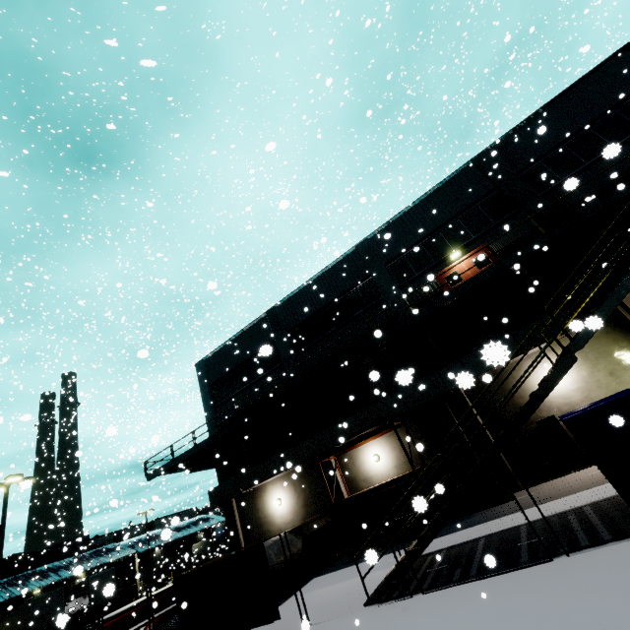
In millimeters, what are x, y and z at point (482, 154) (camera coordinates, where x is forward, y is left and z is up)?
(17422, -9283, 8901)

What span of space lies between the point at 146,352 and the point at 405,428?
14933 mm

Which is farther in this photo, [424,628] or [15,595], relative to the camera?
[15,595]

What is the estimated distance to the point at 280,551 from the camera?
1309cm

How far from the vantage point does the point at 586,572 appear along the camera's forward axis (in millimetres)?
5266

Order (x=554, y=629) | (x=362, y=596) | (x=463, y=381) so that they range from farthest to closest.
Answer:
(x=362, y=596)
(x=554, y=629)
(x=463, y=381)

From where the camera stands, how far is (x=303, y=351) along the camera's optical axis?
68.0 ft

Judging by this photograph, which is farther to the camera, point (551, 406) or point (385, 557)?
point (551, 406)

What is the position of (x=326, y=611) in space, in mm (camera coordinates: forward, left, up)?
(9055, -325, -8531)

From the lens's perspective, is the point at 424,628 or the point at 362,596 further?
the point at 362,596

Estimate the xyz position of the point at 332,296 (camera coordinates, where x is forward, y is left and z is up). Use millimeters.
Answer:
(20609, -1127, 1191)

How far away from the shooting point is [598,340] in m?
13.1

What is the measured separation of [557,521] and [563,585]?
161 inches

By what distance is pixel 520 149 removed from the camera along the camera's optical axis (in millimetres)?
16641

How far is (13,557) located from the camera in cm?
4034

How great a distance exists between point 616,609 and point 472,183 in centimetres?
1810

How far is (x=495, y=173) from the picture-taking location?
16797 millimetres

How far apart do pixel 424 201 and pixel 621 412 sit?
15.2m

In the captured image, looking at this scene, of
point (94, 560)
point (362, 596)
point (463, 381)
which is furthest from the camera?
point (94, 560)

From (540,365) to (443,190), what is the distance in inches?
424

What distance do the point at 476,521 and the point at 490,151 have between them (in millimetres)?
17852

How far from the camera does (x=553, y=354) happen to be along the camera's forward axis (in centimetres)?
1376

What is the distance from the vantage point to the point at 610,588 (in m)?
4.64
